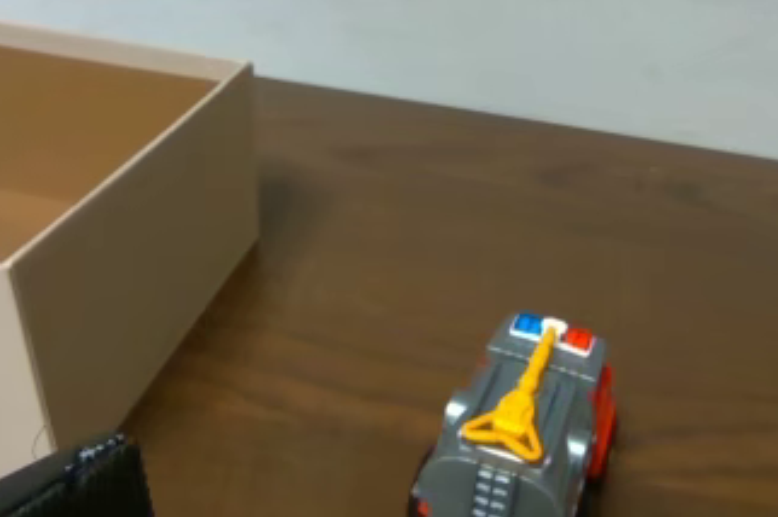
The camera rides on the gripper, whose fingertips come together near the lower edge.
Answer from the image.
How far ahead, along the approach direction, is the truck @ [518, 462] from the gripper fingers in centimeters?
11.4

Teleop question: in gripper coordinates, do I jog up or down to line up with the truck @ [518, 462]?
down

